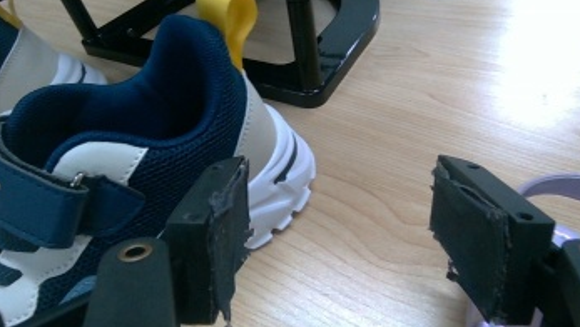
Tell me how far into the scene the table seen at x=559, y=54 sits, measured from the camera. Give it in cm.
26.7 cm
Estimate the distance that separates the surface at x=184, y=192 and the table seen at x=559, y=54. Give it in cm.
29.4 cm
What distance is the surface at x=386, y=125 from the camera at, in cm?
24.3 cm
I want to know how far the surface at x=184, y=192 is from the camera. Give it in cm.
14.3 cm
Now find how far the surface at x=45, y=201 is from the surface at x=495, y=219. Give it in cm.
12.3 cm
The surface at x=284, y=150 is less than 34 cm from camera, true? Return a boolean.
true
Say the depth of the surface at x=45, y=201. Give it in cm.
11.4 cm
